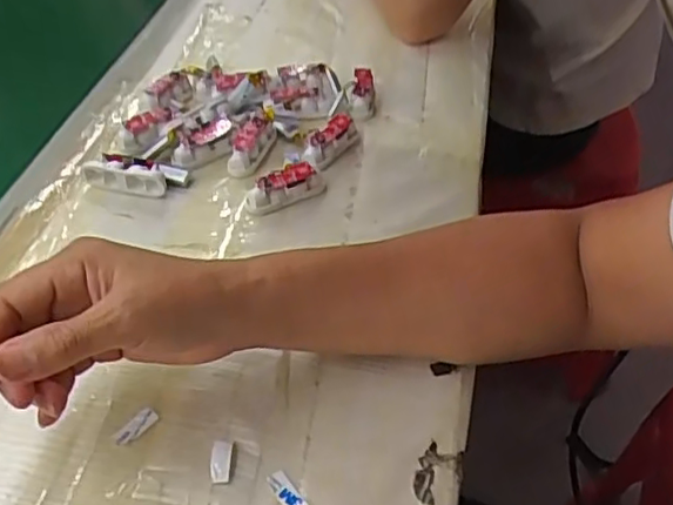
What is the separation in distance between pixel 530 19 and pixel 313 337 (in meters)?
0.620

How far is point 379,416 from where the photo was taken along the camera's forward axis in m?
0.406

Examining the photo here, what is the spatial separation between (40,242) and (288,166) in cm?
18.0

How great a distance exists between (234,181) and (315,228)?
0.264 feet

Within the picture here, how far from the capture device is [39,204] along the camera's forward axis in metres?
0.551

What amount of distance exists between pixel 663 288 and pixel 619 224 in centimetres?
4.3

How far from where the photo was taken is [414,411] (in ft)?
1.334

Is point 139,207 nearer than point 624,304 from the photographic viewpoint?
No

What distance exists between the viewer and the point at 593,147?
106.4cm

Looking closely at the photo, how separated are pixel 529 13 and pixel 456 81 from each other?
27.4cm

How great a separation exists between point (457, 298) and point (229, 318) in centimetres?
12.7

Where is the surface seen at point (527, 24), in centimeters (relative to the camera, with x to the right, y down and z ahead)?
(22.8, -27.2, 86.1)

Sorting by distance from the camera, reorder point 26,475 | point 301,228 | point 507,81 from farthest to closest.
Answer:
point 507,81 > point 301,228 > point 26,475

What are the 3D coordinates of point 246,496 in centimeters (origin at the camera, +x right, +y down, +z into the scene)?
(-4.5, 12.2, 36.6)

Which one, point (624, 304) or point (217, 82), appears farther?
point (217, 82)

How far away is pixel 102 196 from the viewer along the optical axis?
1.745 feet

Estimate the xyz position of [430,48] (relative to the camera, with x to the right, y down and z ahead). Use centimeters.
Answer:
(9.2, -20.0, 71.3)

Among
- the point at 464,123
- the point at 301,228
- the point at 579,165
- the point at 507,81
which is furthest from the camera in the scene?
the point at 579,165

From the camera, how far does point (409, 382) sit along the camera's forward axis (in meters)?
0.422

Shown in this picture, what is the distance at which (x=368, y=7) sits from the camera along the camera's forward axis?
30.38 inches

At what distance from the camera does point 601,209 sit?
16.38 inches

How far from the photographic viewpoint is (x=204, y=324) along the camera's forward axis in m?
0.353

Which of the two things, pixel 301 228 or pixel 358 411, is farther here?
pixel 301 228
